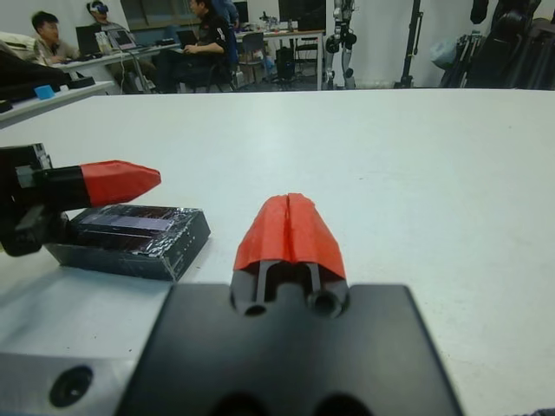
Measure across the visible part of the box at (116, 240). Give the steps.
Actual size ≈ 10.3 cm
Opposite edges: (65, 237), (203, 246)
Size in pixels = √((203 - 65)² + (246 - 237)²) = 138 px
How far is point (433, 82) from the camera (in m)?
2.818
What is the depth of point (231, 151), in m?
0.376
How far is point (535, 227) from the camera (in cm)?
20.3
